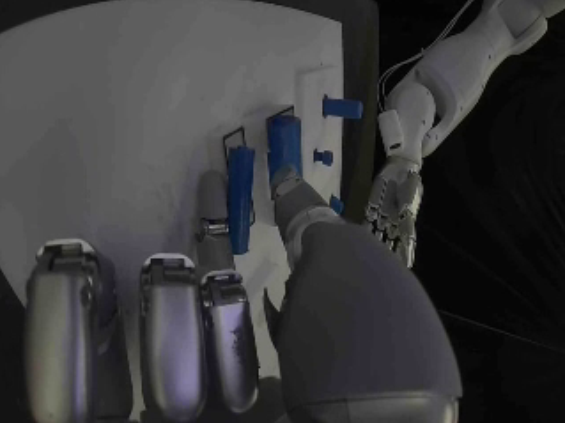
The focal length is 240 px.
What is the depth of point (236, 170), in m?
0.129
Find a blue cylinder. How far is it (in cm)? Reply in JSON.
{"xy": [284, 131], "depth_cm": 14.9}
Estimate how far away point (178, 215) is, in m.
0.128
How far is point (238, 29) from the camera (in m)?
0.132
